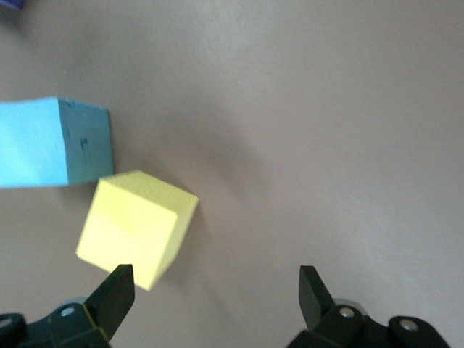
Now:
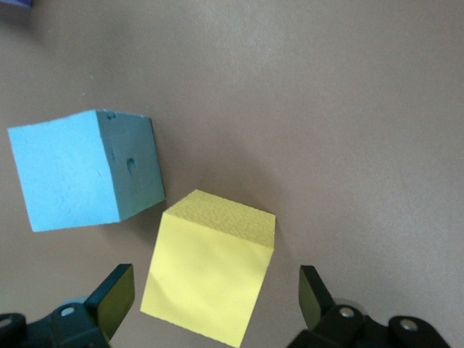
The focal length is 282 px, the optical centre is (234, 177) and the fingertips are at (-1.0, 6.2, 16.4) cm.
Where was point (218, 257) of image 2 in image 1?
[138, 217]
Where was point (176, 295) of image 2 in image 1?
[103, 244]
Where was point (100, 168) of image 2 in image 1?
[57, 143]
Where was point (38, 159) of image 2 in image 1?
[7, 129]
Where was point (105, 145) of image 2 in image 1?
[63, 125]
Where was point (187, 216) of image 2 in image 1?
[118, 185]
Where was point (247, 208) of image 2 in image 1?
[175, 188]
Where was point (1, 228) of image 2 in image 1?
out of view
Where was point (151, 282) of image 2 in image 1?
[85, 232]
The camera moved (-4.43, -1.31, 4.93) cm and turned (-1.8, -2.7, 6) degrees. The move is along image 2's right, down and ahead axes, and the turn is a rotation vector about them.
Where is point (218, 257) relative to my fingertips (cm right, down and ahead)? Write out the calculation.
Match in image 1: (138, 217)
Lens distortion: small
Corrected for the turn = (138, 217) rotated by (1.8, 2.7, -6) degrees = (157, 216)
Disparity in x = 157 - 218 = -61 px
Pixels from centre = 157 - 234 = -77 px
Depth = (focal length × move right - pixels from centre × move ahead) / disparity = (282 × (-4.43) - (-77) × 4.93) / (-61) = (-1249.26 - (-379.61)) / (-61) = -869.65 / (-61) = 14.3 cm
Right of the camera = (x - centre x) × depth / focal length = (218 - 234) × 14.3 / 282 = -0.8 cm
Down from the camera = (y - centre y) × depth / focal length = (257 - 177) × 14.3 / 282 = 4.1 cm
From the fingertips = (right, down, depth) - fingertips = (-0.8, 4.1, 14.3) - (-1.0, 6.2, 16.4) = (0.2, -2.1, -2.1) cm
If I closed now, would that point be between the fingertips? no
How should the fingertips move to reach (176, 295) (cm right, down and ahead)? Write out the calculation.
Match in image 1: (103, 244)
Lens distortion: small
Corrected for the turn = (103, 244) rotated by (1.8, 2.7, -6) degrees = (127, 246)
Disparity in x = 127 - 176 = -49 px
Pixels from centre = 127 - 234 = -107 px
Depth = (focal length × move right - pixels from centre × move ahead) / disparity = (282 × (-4.43) - (-107) × 4.93) / (-49) = (-1249.26 - (-527.51)) / (-49) = -721.75 / (-49) = 14.7 cm
Right of the camera = (x - centre x) × depth / focal length = (176 - 234) × 14.7 / 282 = -3.0 cm
Down from the camera = (y - centre y) × depth / focal length = (295 - 177) × 14.7 / 282 = 6.2 cm
From the fingertips = (right, down, depth) - fingertips = (-3.0, 6.2, 14.7) - (-1.0, 6.2, 16.4) = (-2.0, 0.0, -1.7) cm
If I closed now, would that point be between the fingertips? yes
